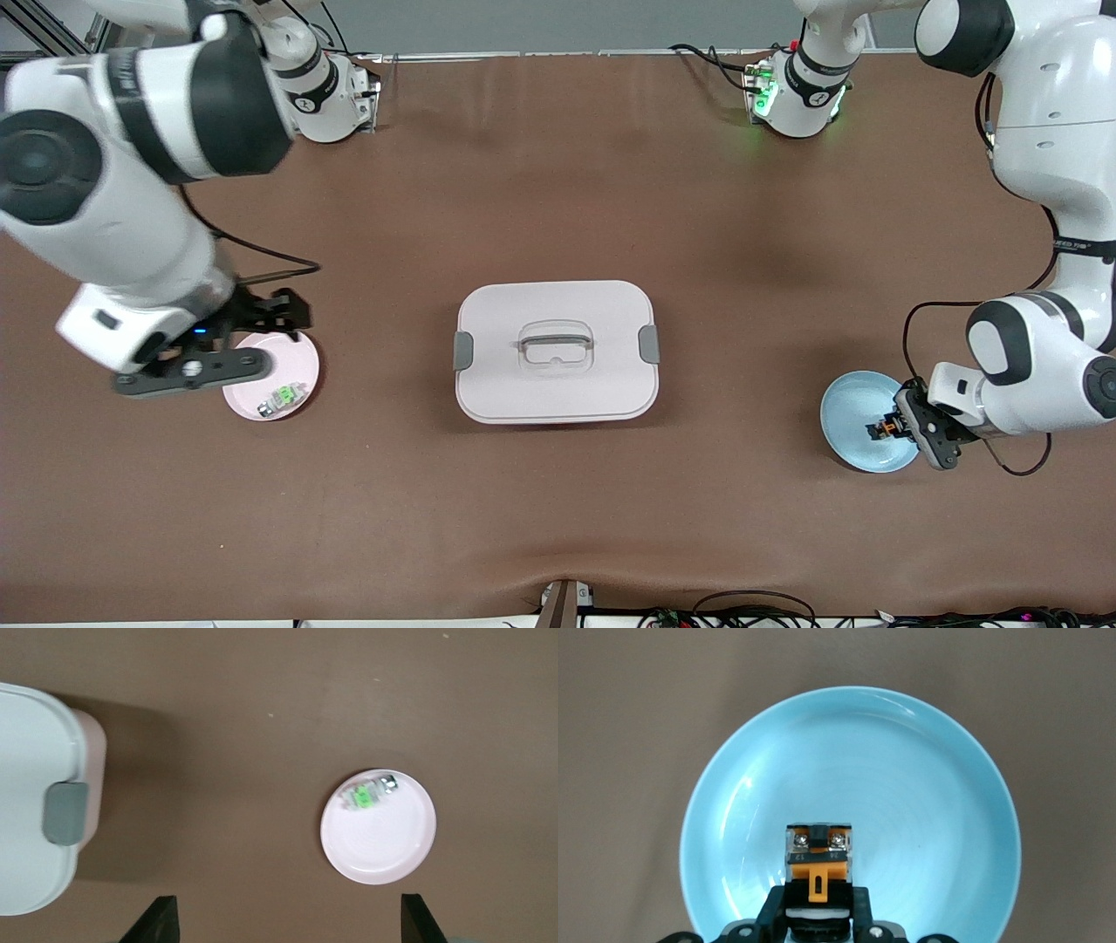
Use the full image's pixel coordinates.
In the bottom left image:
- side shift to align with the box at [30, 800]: Left by 0.27 m.
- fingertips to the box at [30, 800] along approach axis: 0.21 m.
